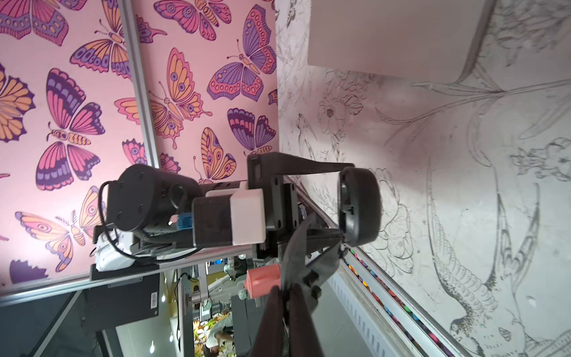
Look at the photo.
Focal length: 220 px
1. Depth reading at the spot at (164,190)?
~0.202m
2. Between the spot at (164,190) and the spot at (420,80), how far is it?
~0.265m
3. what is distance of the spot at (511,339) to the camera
~0.177m
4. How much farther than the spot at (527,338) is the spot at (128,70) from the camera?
~0.460m
